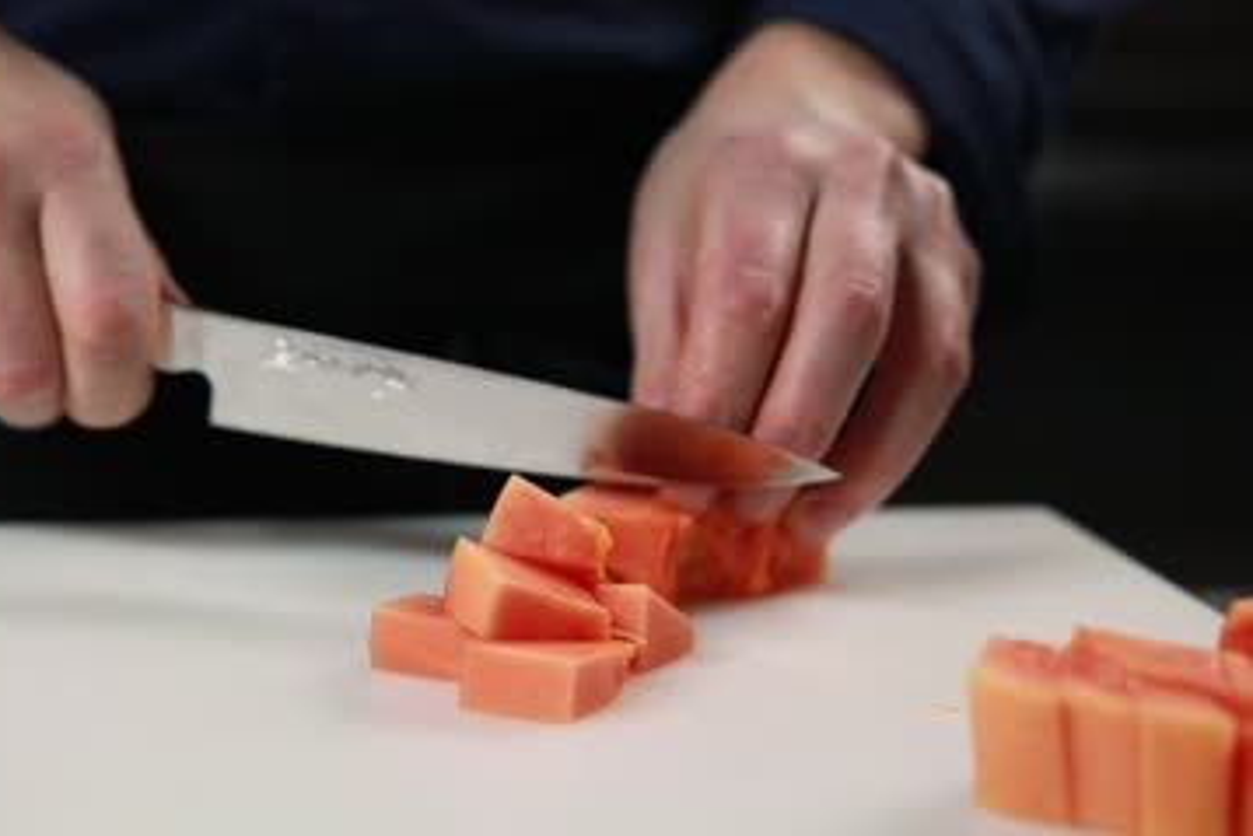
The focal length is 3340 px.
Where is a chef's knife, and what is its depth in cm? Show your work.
Position in the image: (453, 414)
Opposite edges: (166, 358), (831, 477)
Apparent span = √((831 - 166)² + (477 - 358)²) = 676 px
True span ≈ 15.4 cm
Distance = focal length · true span / apparent span = 3340 · 15.4 / 676 = 76.1 cm
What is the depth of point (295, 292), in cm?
86.4
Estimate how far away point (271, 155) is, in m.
0.85
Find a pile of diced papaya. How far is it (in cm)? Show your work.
Position in the image: (579, 596)
Opposite edges: (372, 655), (824, 550)
Apparent span = √((824 - 372)² + (655 - 550)²) = 464 px
True span ≈ 9.7 cm
Distance = focal length · true span / apparent span = 3340 · 9.7 / 464 = 69.8 cm
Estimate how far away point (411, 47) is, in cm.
83.9
